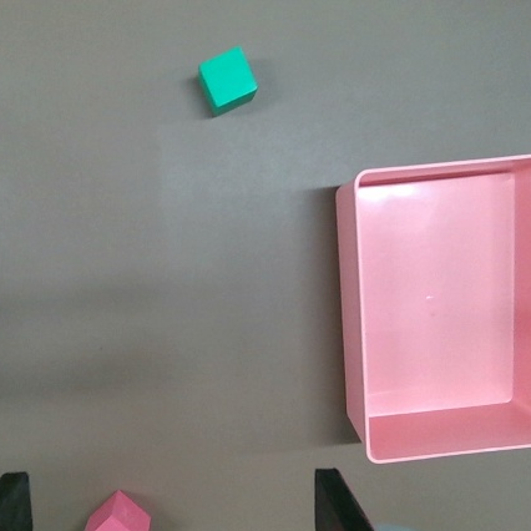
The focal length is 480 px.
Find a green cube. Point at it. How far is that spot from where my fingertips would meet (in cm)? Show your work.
Where the fingertips would meet: at (173, 476), depth ≈ 16.4 cm
Green cube: at (228, 81), depth ≈ 51.7 cm
Forward = object depth − fingertip depth = 51.7 − 16.4 = 35.3 cm
Right of the fingertips ≈ 3.6 cm
Down from the fingertips ≈ -29.6 cm
Total distance = √(forward² + right² + down²) = √(35.3² + 3.6² + (-29.6)²) = 46.2 cm
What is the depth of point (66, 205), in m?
0.584
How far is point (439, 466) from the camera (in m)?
0.649
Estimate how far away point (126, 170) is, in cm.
57.9
